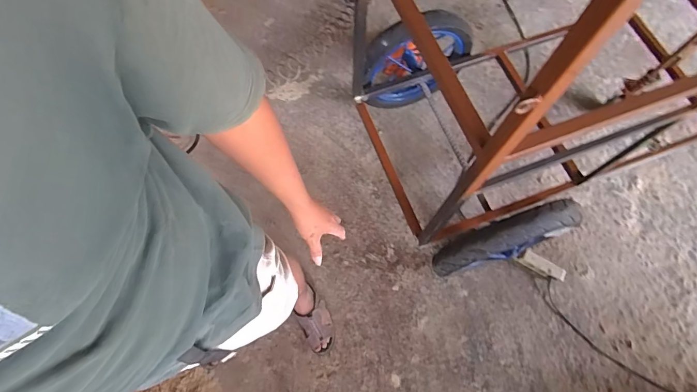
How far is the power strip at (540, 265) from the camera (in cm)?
143.0
